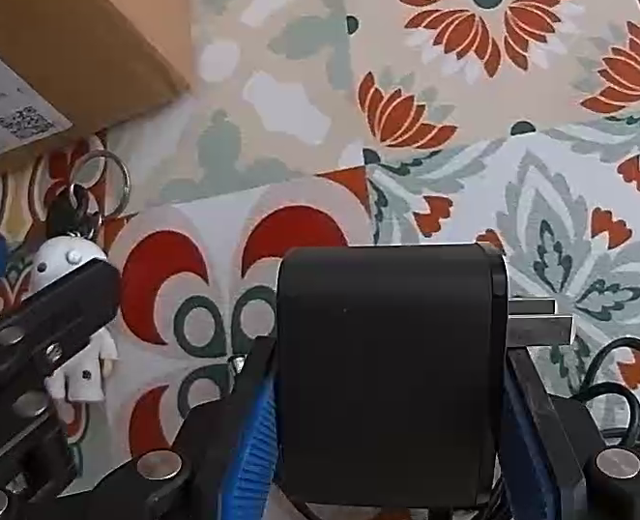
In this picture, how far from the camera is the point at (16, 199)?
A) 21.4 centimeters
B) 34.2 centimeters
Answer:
A
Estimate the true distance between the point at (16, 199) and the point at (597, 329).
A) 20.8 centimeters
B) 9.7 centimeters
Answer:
A
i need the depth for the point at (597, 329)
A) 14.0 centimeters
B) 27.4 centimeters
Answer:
A
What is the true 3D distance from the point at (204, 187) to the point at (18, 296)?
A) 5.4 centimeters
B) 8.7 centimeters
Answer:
B
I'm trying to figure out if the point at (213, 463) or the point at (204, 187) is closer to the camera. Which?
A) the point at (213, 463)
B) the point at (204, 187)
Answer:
A
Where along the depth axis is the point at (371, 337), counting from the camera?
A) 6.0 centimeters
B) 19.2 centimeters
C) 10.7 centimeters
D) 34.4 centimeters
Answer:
C
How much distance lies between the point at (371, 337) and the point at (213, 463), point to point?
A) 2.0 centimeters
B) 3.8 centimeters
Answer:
B
